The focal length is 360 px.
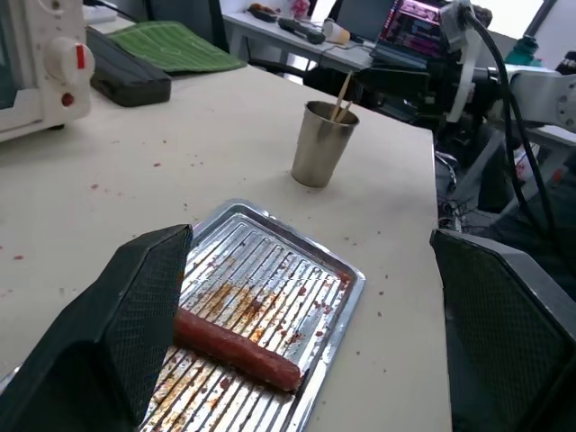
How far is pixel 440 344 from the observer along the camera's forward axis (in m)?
0.276

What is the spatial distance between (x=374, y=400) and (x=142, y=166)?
0.932ft

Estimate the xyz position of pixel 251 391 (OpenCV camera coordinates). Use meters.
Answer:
(-0.019, 0.100, 0.206)

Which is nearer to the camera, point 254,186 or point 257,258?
point 257,258

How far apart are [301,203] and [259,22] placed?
133.6 cm

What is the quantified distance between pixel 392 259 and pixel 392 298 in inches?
2.16

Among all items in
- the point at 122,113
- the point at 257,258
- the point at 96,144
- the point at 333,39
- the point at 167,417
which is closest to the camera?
the point at 167,417

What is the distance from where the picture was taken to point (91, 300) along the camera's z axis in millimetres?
63

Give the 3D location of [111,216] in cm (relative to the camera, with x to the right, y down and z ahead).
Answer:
(-13.6, -0.2, 28.0)

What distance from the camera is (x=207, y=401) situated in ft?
0.640

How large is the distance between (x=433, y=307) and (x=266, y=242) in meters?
0.155

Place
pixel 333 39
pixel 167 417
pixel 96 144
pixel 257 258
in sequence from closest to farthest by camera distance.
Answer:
pixel 167 417 < pixel 257 258 < pixel 96 144 < pixel 333 39

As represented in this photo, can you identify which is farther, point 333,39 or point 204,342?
point 333,39

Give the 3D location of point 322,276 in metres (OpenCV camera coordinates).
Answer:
(0.032, 0.048, 0.295)

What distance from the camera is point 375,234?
1.234ft

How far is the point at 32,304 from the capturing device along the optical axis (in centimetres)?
20.8

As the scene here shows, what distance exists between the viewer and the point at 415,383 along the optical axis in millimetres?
241

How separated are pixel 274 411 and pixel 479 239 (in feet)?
0.529

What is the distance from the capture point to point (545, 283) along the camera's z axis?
0.067 meters

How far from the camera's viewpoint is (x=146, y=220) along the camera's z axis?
0.942 ft

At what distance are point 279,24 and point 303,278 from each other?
1.466 m

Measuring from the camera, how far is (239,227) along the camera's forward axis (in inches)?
12.39

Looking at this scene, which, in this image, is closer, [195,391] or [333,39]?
[195,391]
